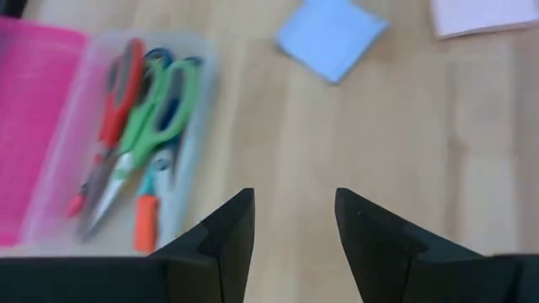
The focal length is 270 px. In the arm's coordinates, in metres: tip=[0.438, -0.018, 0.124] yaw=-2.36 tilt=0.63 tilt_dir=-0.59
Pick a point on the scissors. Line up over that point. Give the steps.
Scissors: at (138, 109)
Spot straight below the gripper: (306, 215)
Gap right in the image: about -0.143 m
Gap up in the image: about 0.091 m
Image right, in the arm's axes = (cos(yaw), sin(yaw)) = (cos(-2.36), sin(-2.36)) = (-0.710, -0.704)
Image up, in the arm's axes = (-sin(yaw), cos(yaw)) = (0.704, -0.710)
Move = gap right * image right + gap up * image up = -0.143 * (-0.710, -0.704) + 0.091 * (0.704, -0.710) = (0.166, 0.036) m
New position = tip + move = (0.438, -0.018) + (0.166, 0.036) = (0.604, 0.018) m
Length of the move = sqrt(0.166^2 + 0.036^2) = 0.170 m
Lined up before moving (within 0.02 m)? 0.170 >= 0.02, so no
